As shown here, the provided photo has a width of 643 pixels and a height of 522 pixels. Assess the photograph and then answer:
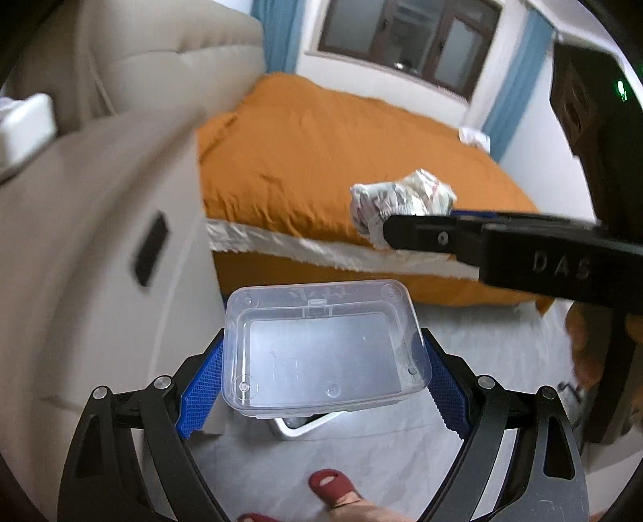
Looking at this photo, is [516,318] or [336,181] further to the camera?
[516,318]

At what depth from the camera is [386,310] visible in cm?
11.5

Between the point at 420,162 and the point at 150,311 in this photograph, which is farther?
the point at 420,162

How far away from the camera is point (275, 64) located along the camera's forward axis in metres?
1.479

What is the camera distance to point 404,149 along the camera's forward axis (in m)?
0.972

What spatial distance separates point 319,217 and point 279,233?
0.356 ft

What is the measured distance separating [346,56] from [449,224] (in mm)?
2372

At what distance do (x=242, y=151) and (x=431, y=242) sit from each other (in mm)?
718

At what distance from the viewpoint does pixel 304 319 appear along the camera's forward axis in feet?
0.374

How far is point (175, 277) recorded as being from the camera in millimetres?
271

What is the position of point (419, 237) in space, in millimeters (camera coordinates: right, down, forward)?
(47, -15, 112)

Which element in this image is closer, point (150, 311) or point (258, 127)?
point (150, 311)

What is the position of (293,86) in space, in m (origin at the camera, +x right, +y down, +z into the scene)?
(-0.168, -1.087, 1.185)

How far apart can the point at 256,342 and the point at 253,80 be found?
1613 mm

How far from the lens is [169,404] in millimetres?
62

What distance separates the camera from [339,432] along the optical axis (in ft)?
2.303

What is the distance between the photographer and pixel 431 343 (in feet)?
0.323
